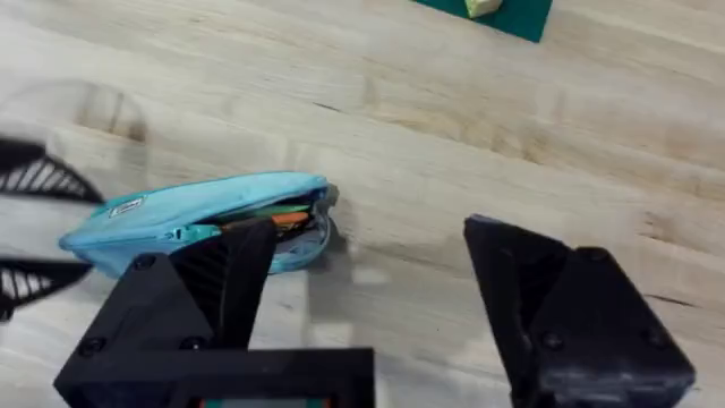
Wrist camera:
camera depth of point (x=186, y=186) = 15.3 inches
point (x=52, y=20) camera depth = 17.8 inches
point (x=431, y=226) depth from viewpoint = 16.9 inches
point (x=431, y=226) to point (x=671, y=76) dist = 12.6 inches
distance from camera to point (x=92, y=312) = 16.0 inches
